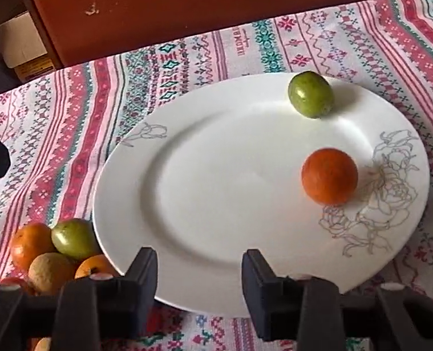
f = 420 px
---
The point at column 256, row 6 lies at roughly 394 mm from the camera.
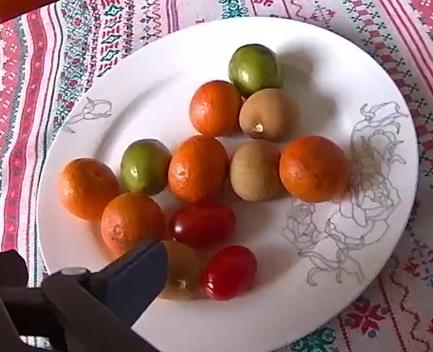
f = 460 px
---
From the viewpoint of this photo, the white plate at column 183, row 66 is 284 mm away.
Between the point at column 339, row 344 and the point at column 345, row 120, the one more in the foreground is the point at column 339, row 344.
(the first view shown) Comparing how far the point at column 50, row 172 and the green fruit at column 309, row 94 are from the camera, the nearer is the green fruit at column 309, row 94.
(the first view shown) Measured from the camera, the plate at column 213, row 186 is 264 mm away.
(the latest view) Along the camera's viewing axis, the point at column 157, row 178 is 223 mm out.
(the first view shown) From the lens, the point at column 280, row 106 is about 308 mm away.
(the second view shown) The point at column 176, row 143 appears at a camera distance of 256 mm.
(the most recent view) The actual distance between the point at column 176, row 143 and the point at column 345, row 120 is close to 93 mm.
